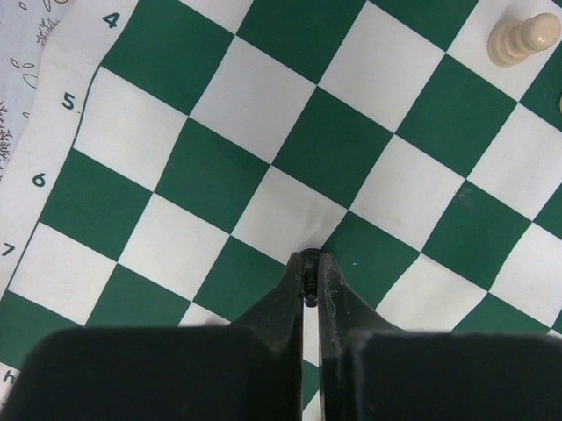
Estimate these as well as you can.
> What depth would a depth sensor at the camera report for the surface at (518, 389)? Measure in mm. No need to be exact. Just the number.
28
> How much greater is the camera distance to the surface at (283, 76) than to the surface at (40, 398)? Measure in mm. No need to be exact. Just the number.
120
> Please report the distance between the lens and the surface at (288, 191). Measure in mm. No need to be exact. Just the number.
161
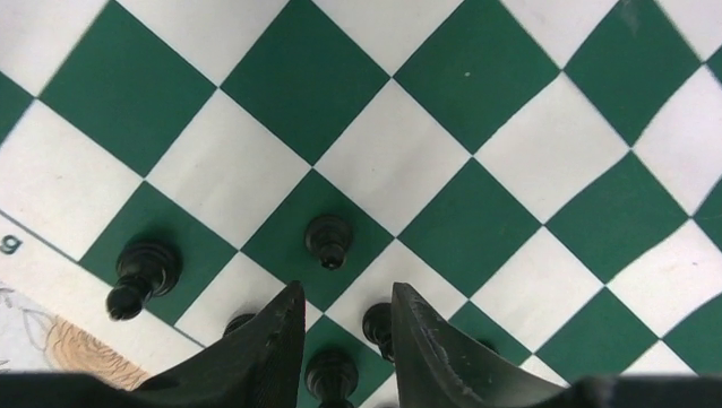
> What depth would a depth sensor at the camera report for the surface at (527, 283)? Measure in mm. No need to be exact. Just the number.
178
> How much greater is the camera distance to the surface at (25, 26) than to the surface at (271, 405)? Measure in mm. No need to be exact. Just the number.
56
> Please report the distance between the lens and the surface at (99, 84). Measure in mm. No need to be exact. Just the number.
143
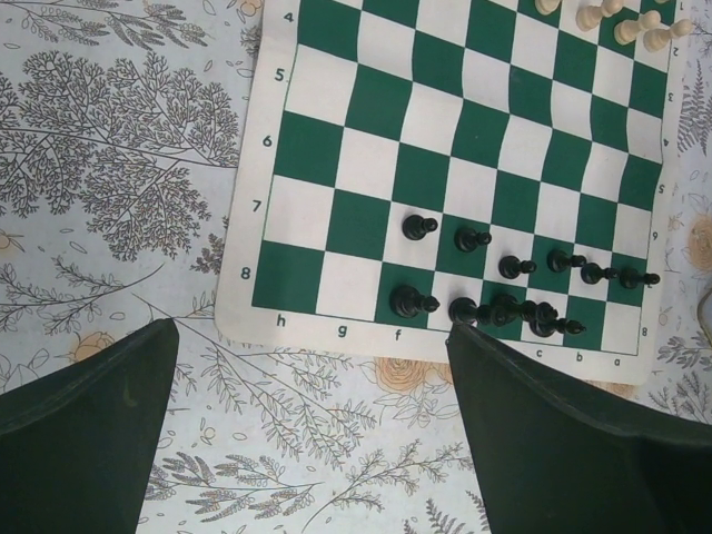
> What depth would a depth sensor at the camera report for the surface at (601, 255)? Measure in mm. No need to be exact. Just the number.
362
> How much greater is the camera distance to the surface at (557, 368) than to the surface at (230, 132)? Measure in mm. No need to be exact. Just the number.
89
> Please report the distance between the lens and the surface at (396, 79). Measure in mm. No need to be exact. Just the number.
295
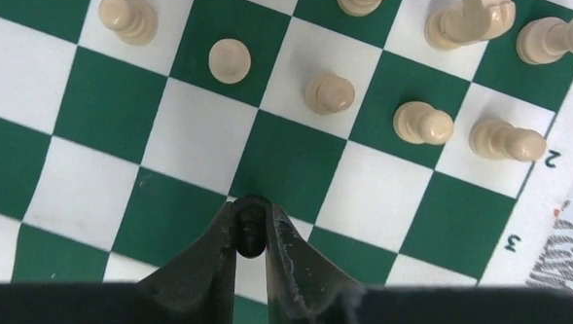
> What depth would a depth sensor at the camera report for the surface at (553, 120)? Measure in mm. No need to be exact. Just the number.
173
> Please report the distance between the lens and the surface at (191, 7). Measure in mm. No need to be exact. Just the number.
156
